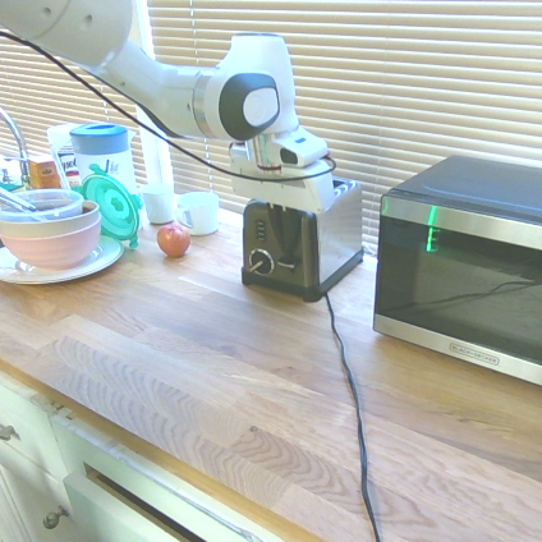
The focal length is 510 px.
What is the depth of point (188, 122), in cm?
68.5
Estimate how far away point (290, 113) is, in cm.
74.8
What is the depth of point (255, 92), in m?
0.656
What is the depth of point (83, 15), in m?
0.456
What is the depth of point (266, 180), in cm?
82.5
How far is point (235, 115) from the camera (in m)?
0.650
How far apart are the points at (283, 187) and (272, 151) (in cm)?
6.9
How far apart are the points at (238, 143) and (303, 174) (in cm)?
15.3
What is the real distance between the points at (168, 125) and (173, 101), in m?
0.042
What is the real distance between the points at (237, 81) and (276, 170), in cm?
16.8
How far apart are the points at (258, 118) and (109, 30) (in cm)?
22.6
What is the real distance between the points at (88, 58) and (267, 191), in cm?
36.6
